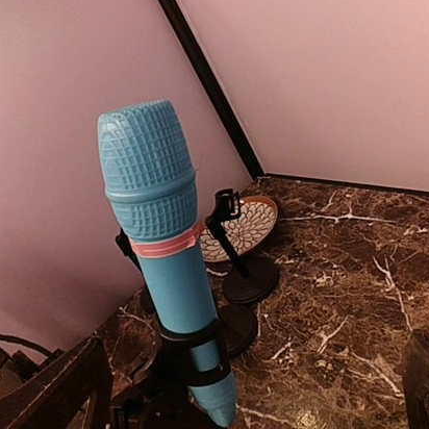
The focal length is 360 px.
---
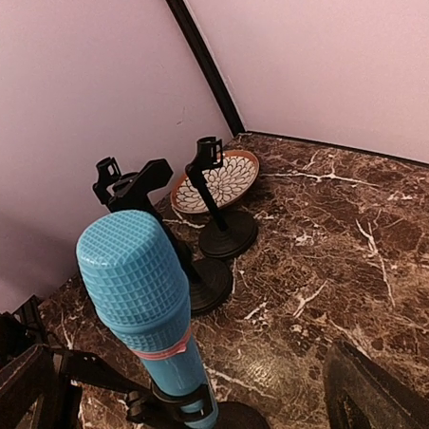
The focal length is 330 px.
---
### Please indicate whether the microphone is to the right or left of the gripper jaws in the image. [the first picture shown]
left

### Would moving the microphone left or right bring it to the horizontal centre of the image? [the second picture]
right

